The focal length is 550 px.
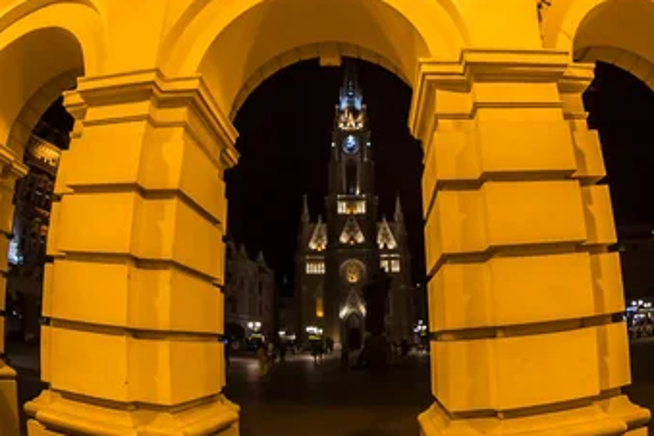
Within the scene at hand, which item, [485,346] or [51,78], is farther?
[51,78]

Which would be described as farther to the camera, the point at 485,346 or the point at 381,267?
the point at 381,267

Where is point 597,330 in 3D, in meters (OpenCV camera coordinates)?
(2.38, 0.99, 4.71)

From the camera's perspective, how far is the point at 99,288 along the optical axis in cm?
508

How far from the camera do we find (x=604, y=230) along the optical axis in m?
5.08

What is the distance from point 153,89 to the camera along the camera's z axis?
516 cm

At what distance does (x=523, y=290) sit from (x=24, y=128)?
7321mm

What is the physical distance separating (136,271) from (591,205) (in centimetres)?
421

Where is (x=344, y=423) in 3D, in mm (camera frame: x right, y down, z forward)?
(372, 3823, 10586)

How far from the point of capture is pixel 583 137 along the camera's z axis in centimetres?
515

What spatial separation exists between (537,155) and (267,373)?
19969 millimetres

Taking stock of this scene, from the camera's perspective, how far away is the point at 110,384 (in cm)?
494

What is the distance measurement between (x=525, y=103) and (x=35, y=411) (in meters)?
5.20

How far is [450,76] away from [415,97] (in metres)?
0.58

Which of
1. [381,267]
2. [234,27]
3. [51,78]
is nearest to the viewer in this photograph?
[234,27]

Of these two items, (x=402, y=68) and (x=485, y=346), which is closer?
(x=485, y=346)

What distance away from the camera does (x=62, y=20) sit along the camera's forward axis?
643 centimetres

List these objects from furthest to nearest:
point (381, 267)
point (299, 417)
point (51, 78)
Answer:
point (381, 267) > point (299, 417) > point (51, 78)

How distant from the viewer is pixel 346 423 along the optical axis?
34.7 ft

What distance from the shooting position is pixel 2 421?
300 inches

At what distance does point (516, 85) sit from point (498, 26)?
62cm

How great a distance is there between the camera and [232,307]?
258 feet

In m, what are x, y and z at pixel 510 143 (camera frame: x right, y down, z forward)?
(1.58, -0.64, 4.59)
